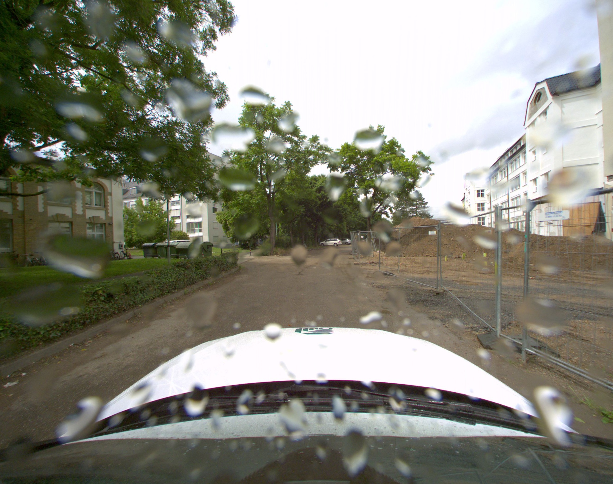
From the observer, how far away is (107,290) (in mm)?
4219

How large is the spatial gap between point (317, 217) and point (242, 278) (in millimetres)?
25910

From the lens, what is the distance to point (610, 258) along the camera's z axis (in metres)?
9.28

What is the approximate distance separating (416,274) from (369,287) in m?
3.79

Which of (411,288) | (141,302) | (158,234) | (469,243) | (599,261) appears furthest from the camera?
(158,234)

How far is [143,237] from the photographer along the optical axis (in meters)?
33.7

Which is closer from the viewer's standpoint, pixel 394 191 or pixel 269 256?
pixel 394 191

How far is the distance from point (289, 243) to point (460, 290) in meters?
22.6

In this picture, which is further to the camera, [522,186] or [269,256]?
[522,186]

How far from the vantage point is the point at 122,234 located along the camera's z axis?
21190 mm

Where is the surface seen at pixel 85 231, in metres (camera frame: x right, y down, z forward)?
(-18.59, -0.73, 18.89)

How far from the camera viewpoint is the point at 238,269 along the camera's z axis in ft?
38.7

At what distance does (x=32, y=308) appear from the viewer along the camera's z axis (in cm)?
305

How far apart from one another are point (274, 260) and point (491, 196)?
234ft

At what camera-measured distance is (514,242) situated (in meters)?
13.7

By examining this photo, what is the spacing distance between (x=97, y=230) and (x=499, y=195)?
2999 inches

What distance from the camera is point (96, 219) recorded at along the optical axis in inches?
770

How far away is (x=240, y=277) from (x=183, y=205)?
157 ft

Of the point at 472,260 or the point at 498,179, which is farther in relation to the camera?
the point at 498,179

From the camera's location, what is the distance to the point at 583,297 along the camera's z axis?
18.4 ft

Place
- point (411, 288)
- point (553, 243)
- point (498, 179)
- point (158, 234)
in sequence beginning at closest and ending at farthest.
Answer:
point (411, 288) < point (553, 243) < point (158, 234) < point (498, 179)

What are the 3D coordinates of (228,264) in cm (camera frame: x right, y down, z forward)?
(-386, 109, 1072)

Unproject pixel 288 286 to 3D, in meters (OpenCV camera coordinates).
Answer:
(-0.75, 1.50, 7.65)
